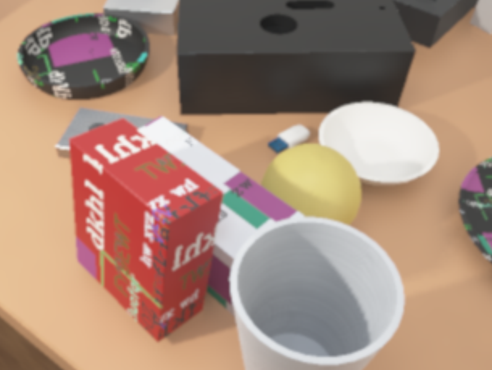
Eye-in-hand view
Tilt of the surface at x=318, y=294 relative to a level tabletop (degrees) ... 83
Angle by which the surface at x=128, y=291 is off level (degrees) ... 80
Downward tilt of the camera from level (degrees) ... 47
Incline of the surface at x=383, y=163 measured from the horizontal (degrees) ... 0
